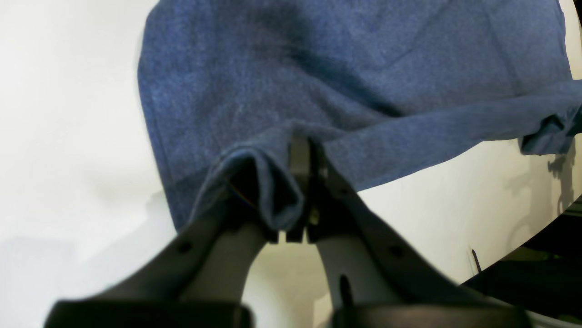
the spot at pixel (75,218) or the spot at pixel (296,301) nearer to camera Of the spot at pixel (75,218) and the spot at pixel (296,301), nearest the camera position is the spot at pixel (75,218).
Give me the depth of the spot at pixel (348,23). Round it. Along the camera's viewing axis, the spot at pixel (348,23) is 19 centimeters out.
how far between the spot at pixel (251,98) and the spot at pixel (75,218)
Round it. The distance separating the spot at pixel (251,98) and the spot at pixel (75,218) is roughly 12 centimeters.
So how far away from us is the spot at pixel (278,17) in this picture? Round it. The spot at pixel (278,17) is at a depth of 17 centimeters.
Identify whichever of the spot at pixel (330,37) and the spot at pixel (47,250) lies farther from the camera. Looking at the spot at pixel (330,37) and the spot at pixel (47,250), the one further back is the spot at pixel (330,37).
